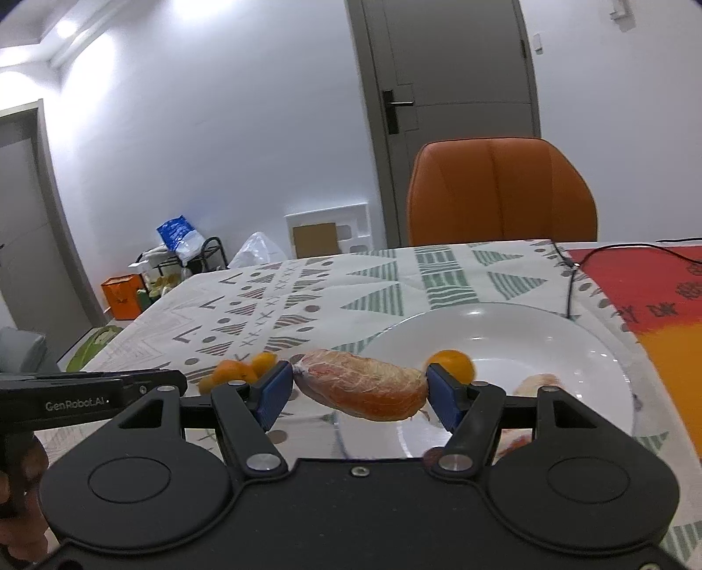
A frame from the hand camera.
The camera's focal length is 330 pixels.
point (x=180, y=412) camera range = 3 in
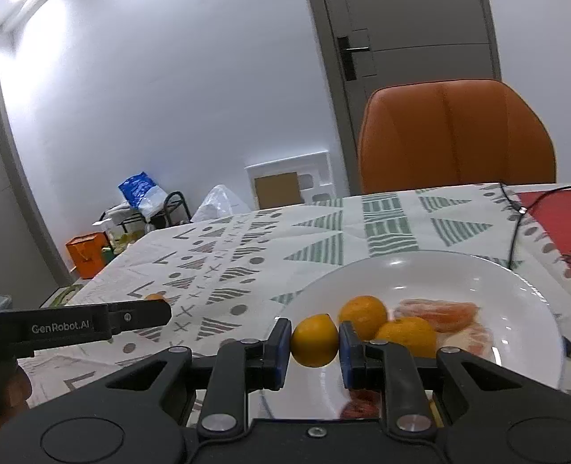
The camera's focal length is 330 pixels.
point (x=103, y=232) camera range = 84 in
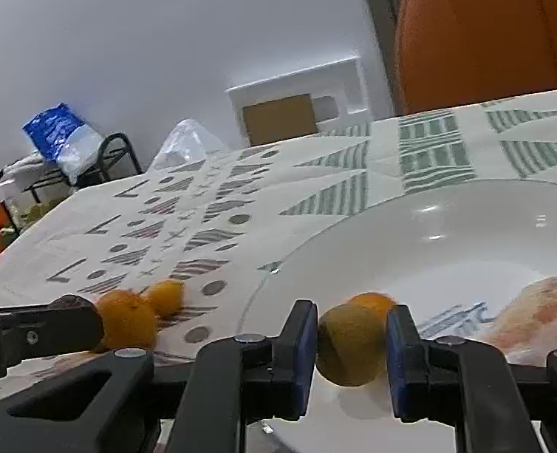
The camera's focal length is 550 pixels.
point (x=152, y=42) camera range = 73 in
